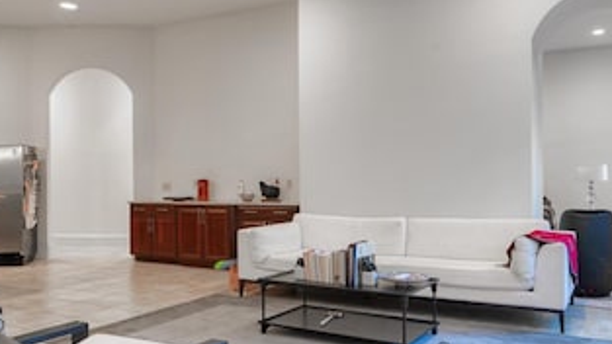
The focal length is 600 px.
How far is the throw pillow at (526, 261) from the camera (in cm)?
449.6
